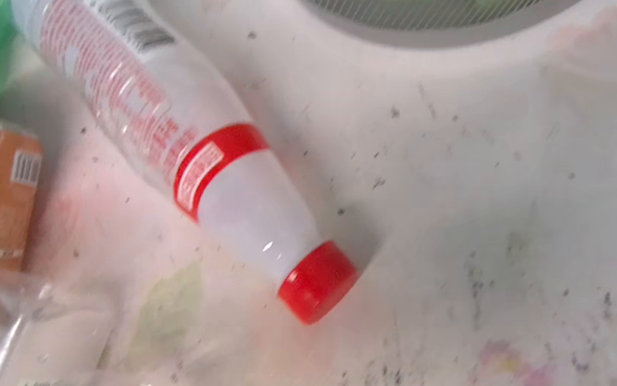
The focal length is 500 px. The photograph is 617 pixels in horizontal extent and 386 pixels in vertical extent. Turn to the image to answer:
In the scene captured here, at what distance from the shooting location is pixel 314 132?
0.790 ft

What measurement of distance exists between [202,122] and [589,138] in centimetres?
15.7

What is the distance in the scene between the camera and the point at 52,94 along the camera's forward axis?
1.023ft

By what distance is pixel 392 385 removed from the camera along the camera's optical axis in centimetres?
19.5

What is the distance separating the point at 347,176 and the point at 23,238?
0.555ft

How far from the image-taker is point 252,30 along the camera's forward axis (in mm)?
271

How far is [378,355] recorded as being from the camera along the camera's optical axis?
0.658 feet

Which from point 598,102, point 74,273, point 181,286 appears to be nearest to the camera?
point 598,102

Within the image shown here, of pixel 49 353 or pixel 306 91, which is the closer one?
pixel 49 353

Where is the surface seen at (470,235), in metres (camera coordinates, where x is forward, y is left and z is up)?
(0.201, -0.068, -0.017)

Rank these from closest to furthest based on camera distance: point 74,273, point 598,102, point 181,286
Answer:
1. point 598,102
2. point 181,286
3. point 74,273

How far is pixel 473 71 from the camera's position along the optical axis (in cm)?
22.2

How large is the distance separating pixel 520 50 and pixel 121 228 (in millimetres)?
211

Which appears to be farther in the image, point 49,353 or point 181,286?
point 181,286

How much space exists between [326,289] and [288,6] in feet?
0.486

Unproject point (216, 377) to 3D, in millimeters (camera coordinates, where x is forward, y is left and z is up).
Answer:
(223, 40, -78)

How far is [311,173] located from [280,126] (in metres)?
0.030

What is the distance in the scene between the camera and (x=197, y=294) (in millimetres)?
239

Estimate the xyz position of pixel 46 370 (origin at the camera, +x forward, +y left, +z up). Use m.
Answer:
(0.215, 0.108, -0.070)

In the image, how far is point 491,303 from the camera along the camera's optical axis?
0.626 feet

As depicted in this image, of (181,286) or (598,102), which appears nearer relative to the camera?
(598,102)

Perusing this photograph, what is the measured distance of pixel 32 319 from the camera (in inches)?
8.53

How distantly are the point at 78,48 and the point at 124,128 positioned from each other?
0.141 ft
